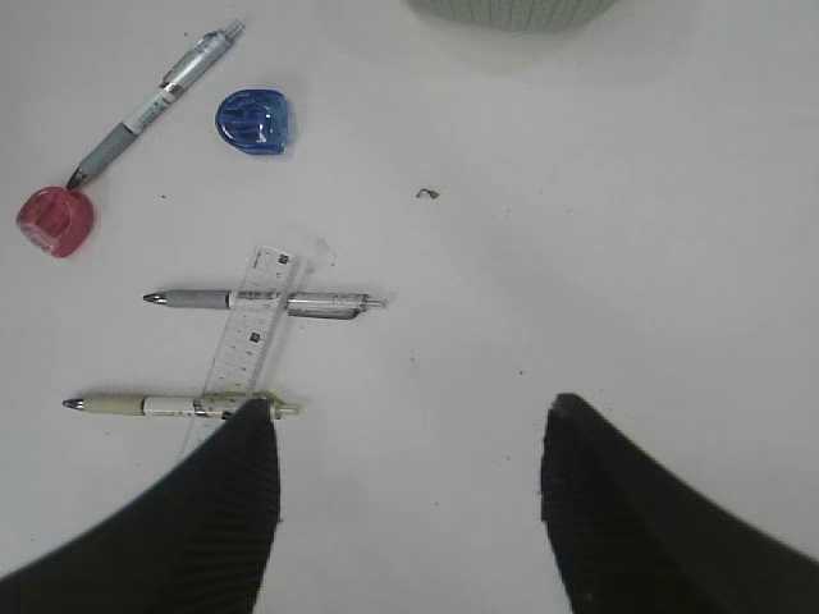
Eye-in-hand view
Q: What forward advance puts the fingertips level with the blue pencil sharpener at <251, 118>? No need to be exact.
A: 29 centimetres.
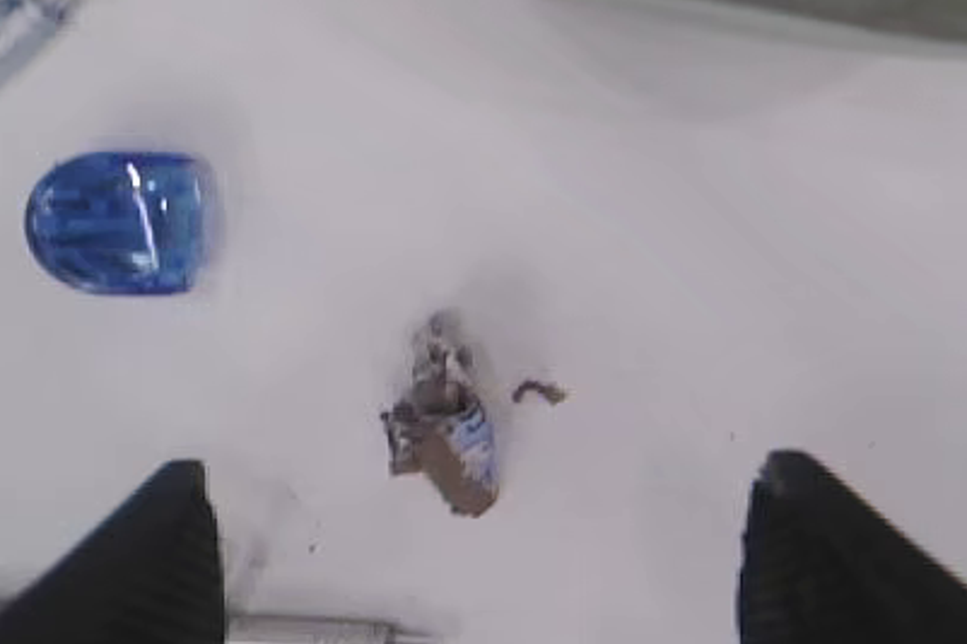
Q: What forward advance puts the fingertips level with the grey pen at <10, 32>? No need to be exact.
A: 20 centimetres.
